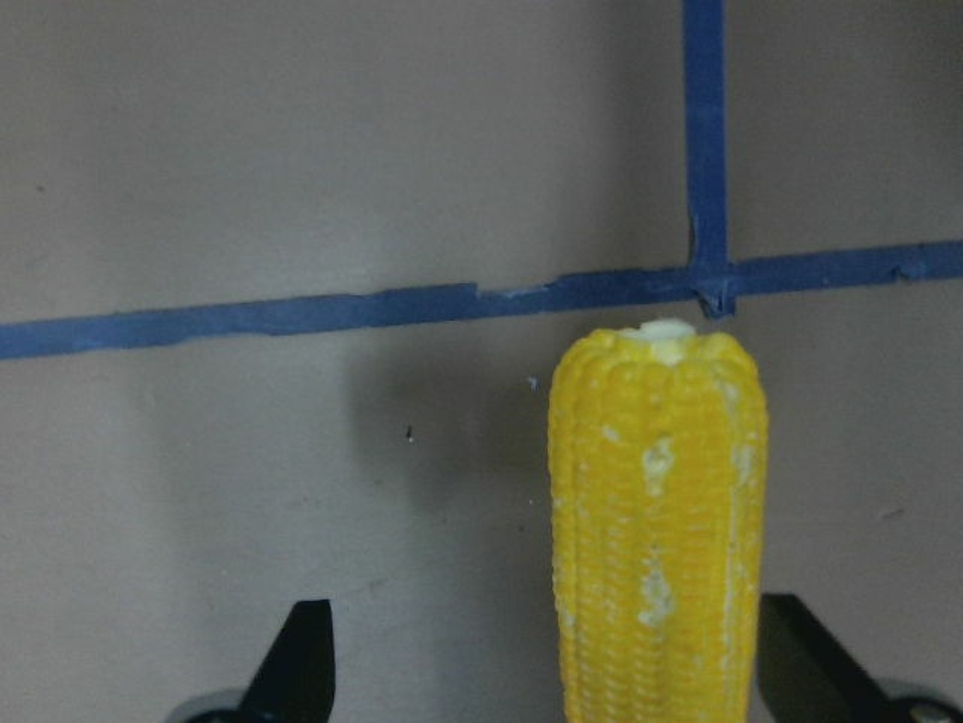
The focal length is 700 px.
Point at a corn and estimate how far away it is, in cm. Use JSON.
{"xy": [661, 514], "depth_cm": 12.7}
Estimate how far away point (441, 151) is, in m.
0.162
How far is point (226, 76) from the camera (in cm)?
15.8
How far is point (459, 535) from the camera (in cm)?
18.8
